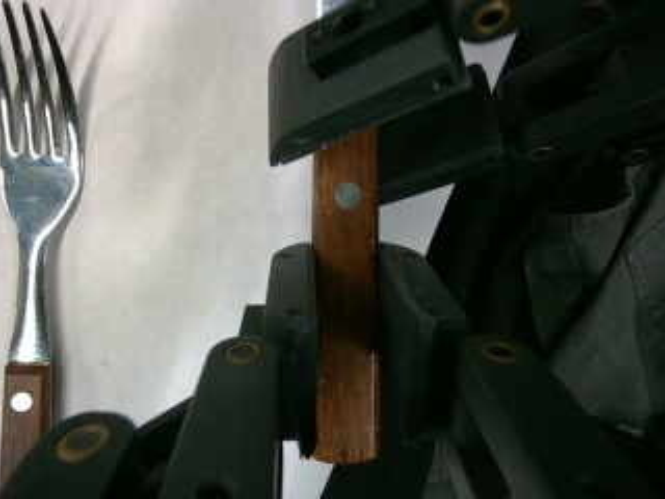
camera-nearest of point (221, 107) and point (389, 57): point (389, 57)
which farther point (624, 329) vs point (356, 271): point (624, 329)
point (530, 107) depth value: 0.105 meters
